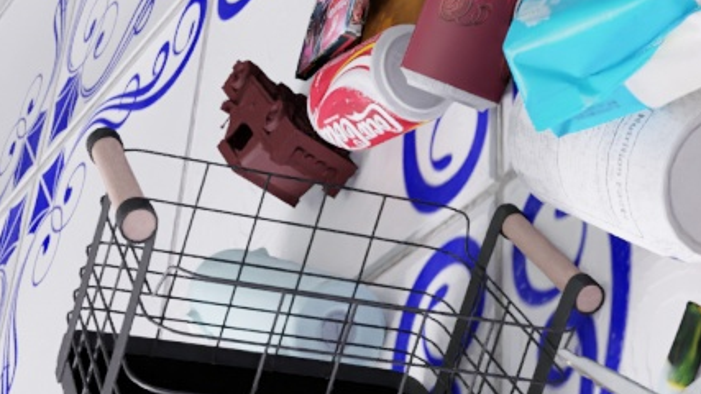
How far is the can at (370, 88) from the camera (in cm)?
97.3
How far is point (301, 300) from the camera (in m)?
0.954
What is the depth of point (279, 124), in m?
1.058
